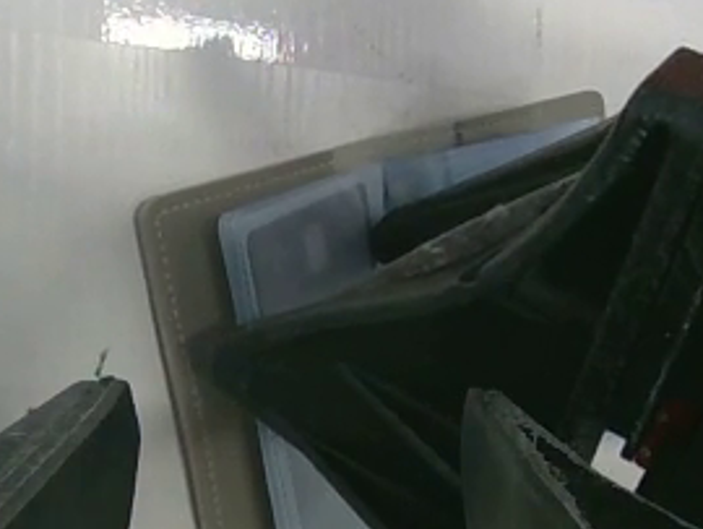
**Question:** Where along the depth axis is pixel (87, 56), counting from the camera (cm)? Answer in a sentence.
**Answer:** The depth of pixel (87, 56) is 20.6 cm.

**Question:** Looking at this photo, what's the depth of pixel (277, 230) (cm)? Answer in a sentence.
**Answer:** Judging by eye, pixel (277, 230) is 23.7 cm from the camera.

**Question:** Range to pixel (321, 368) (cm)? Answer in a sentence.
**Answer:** The scene depth at pixel (321, 368) is 19.9 cm.

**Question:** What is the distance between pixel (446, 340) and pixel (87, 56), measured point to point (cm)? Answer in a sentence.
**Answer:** Taking depth into account, pixel (446, 340) and pixel (87, 56) are 9.4 cm apart.

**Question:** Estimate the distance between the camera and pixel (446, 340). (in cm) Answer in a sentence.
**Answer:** Pixel (446, 340) sits 17.9 cm from the camera.

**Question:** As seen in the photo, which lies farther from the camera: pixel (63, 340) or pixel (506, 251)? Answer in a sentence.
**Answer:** Ranking pixel (63, 340) and pixel (506, 251) by depth, the farther comes out as pixel (63, 340).

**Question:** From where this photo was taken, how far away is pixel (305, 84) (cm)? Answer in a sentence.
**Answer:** The distance between the lens and pixel (305, 84) is 24.8 cm.

